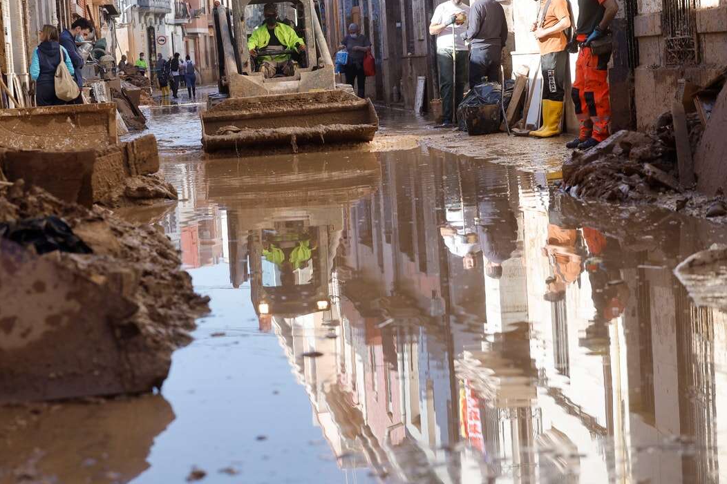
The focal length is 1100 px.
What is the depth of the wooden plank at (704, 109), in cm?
806.2
